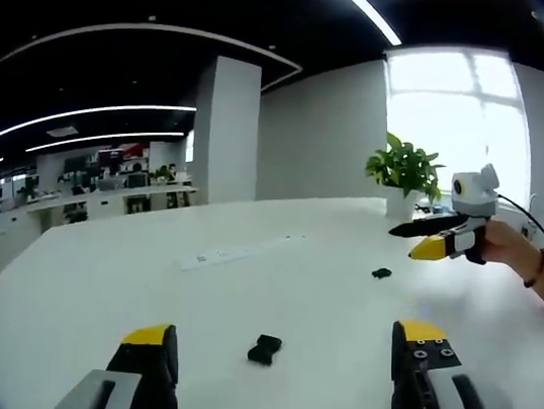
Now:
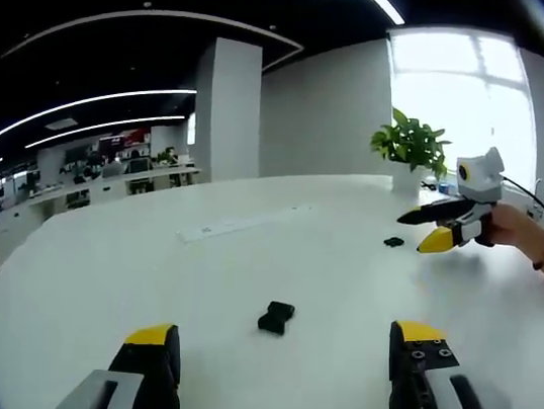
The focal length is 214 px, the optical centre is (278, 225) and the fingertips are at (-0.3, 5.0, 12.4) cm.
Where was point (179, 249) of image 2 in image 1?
[174, 275]
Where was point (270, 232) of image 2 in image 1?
[263, 263]
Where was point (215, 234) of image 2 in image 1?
[210, 264]
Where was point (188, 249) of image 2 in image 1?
[183, 276]
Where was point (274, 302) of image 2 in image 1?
[263, 335]
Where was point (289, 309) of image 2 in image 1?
[277, 342]
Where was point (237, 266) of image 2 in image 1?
[230, 298]
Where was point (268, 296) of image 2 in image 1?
[258, 329]
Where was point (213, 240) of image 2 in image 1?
[208, 269]
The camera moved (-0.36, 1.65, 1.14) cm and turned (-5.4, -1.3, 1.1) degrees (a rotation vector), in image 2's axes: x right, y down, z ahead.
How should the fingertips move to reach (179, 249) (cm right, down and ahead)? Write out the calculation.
In image 1: (174, 275)
Lens distortion: too large to triangulate
Estimated depth ≈ 25.5 cm
Right of the camera ≈ -12.8 cm
Down from the camera ≈ 3.1 cm
From the fingertips = (right, down, depth) - fingertips = (-12.8, 3.1, 25.5) - (-0.3, 5.0, 12.4) = (-12.5, -1.9, 13.1) cm
Is that point where the fingertips would close? no
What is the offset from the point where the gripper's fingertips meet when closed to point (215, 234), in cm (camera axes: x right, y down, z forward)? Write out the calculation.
In image 1: (210, 264)
Lens distortion: too large to triangulate
Estimated depth ≈ 30.6 cm
Right of the camera ≈ -9.2 cm
Down from the camera ≈ 1.3 cm
From the fingertips = (right, down, depth) - fingertips = (-9.2, 1.3, 30.6) - (-0.3, 5.0, 12.4) = (-8.9, -3.7, 18.2) cm
Is that point where the fingertips would close? no
